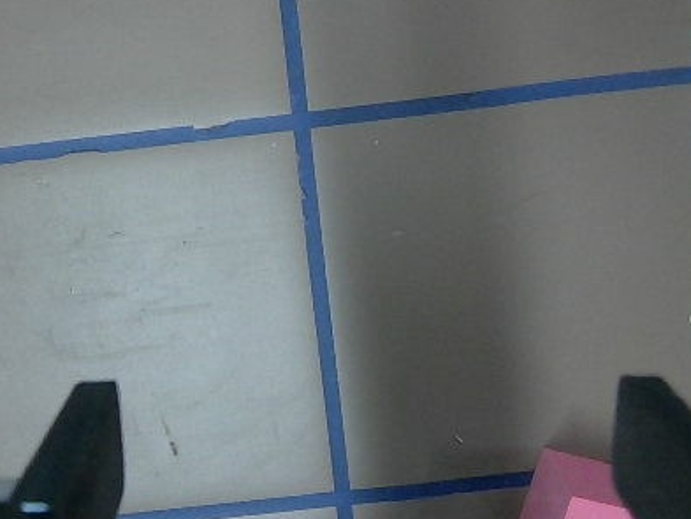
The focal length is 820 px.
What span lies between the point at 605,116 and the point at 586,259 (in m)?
0.09

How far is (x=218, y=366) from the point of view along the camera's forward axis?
511mm

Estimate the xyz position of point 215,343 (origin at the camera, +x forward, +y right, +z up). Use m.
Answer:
(0.508, -0.080, -0.052)

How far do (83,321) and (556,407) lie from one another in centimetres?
29.6

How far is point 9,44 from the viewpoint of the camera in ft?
1.52

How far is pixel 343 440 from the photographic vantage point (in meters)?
0.52

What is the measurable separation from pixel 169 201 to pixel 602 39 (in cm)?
27.1

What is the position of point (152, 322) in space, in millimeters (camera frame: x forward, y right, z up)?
(504, -119, -39)

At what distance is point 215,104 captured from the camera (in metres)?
0.48

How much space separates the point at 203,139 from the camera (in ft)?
1.58

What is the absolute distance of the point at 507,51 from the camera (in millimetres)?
475

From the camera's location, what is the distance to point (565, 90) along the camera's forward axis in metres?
0.48

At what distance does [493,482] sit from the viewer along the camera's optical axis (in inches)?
20.96

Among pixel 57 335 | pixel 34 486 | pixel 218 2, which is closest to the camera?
pixel 34 486

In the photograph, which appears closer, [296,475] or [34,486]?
[34,486]

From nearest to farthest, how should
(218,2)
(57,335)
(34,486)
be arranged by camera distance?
(34,486) → (218,2) → (57,335)

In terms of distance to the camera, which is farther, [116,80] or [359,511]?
[359,511]

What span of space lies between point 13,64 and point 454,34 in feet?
0.85

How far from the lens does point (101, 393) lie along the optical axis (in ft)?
0.45

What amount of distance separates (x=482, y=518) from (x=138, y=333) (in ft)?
0.81

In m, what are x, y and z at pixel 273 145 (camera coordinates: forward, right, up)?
(0.482, -0.043, 0.068)

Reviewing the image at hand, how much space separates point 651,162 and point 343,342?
0.696 ft

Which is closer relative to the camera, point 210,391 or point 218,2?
point 218,2
